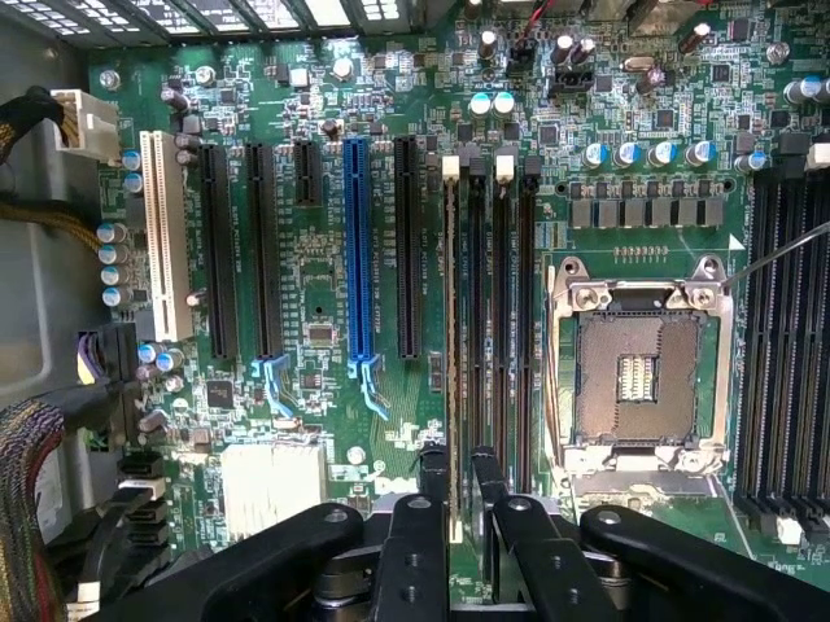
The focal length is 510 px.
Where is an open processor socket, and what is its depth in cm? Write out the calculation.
Pixel: (636, 376)
Edge pixels: (640, 280), (640, 471)
Span in the image = 471 − 280 = 191 px
Physical span ≈ 8.1 cm
Depth = focal length × physical span / span in the image = 510 × 8.1 / 191 = 21.6 cm
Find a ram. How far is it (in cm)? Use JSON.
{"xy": [450, 337], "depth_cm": 21.6}
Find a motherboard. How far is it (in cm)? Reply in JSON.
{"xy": [311, 298], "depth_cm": 22.1}
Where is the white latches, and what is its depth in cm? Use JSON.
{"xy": [450, 165], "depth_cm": 19.2}
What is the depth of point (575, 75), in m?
0.194
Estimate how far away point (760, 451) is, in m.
0.214
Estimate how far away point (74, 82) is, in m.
0.213
